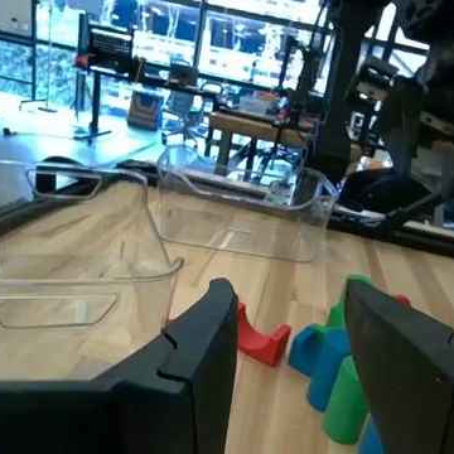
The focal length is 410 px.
### Turn the picture a quarter turn clockwise: would the blue cylinder near x=334, y=351 be above or below the small red arch block near x=262, y=346?
below

### If the image is turned a quarter turn counterclockwise, does the small red arch block near x=262, y=346 end up higher or lower than the blue cylinder near x=334, y=351?
lower

### If the arm reached for the image centre instead of the green cylinder near x=346, y=410, which way would it be off from the green cylinder near x=346, y=410, left or right?
left

### Suppose the green cylinder near x=346, y=410 is slid to the right in the camera's view while the gripper stays still. Relative to the gripper, is the green cylinder near x=346, y=410 moving away from it or toward it?
away from it

